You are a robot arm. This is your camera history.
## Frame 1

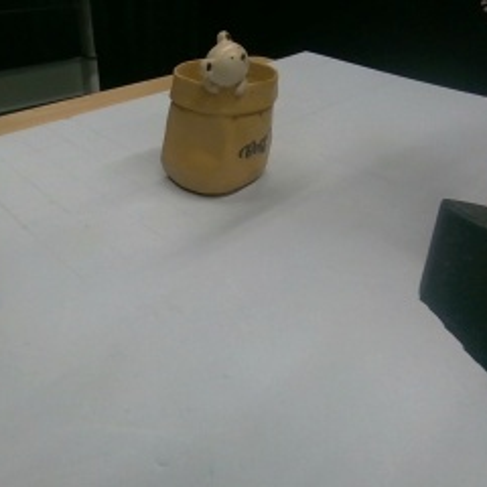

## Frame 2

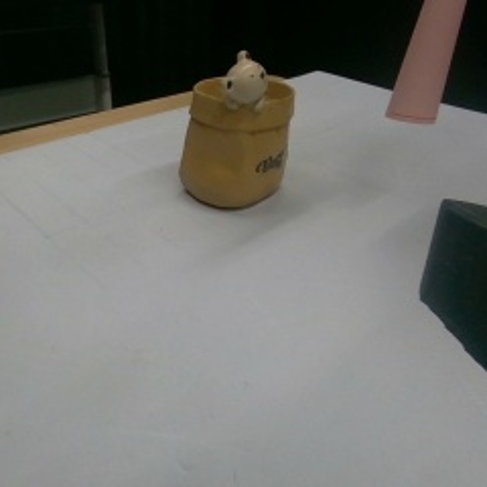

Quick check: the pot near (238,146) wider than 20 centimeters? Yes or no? no
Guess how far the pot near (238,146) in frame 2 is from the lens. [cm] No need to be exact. 30 centimeters
